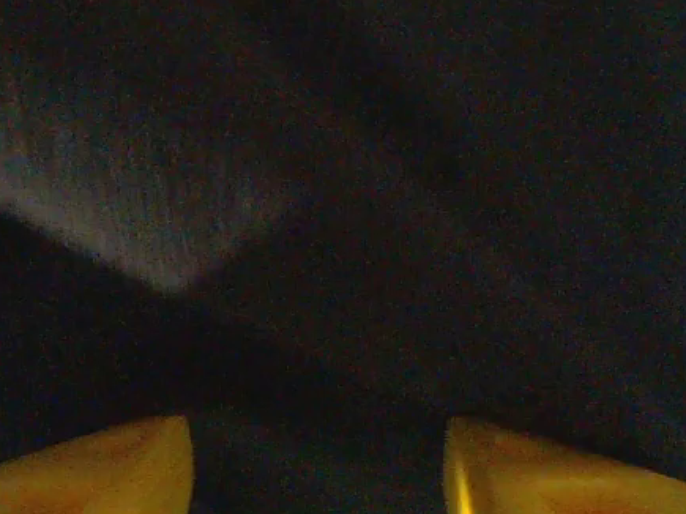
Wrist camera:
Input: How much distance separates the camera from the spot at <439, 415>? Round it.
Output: Approximately 9 cm.
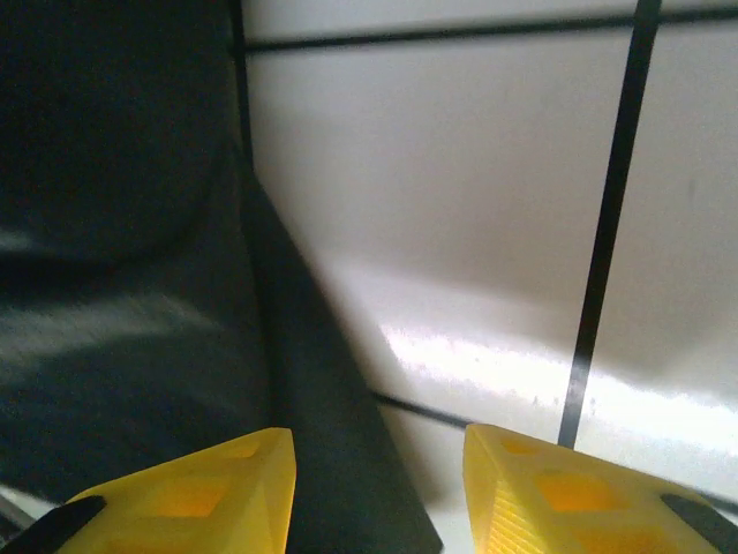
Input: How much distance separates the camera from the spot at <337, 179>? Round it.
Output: Approximately 13 cm.
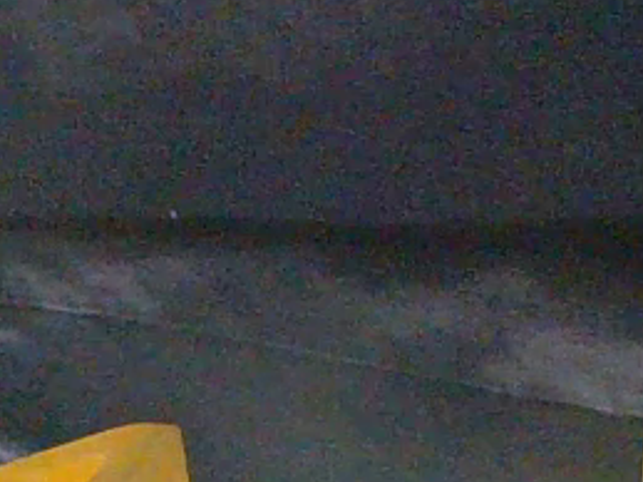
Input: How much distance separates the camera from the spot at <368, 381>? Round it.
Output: Approximately 21 cm.
